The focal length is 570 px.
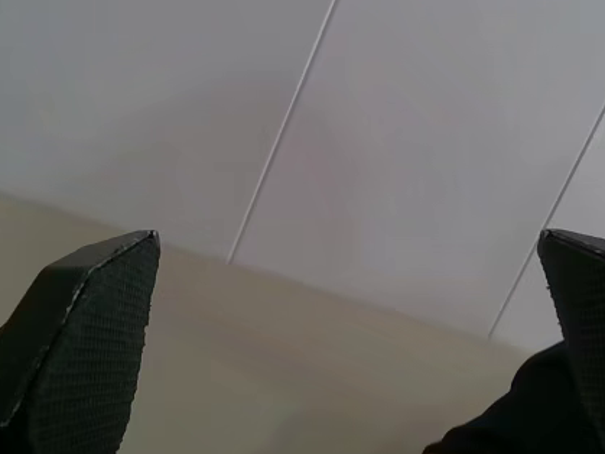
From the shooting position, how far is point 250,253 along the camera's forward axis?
690 millimetres

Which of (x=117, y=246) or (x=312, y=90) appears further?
(x=312, y=90)

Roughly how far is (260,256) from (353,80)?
0.773 feet

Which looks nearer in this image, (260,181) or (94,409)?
(94,409)

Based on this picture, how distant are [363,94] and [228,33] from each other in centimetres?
16.6

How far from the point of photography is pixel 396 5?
0.619 meters

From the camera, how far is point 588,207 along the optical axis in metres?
0.769

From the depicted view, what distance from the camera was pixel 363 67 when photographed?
2.096ft

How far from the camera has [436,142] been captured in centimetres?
69.0

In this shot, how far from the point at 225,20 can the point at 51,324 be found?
57.9cm

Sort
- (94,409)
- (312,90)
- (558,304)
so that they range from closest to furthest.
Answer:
(94,409) → (558,304) → (312,90)

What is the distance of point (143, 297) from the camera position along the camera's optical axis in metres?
0.101

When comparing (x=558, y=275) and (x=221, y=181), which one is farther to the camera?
(x=221, y=181)

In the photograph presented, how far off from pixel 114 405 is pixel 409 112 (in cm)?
62.4

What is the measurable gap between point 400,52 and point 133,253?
599 mm

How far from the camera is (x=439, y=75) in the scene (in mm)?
659

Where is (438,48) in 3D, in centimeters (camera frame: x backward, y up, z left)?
(-64.6, 20.6, -15.7)

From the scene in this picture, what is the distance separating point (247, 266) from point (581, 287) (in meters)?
0.615

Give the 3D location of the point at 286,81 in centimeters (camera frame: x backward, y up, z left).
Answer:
(-63.1, 16.3, 1.8)

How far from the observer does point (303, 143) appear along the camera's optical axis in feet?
2.158

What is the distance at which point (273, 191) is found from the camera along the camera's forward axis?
67.0cm

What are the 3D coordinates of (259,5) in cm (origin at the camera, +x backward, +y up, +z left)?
(-59.6, 23.7, 4.6)

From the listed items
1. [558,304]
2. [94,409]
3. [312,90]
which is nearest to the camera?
[94,409]
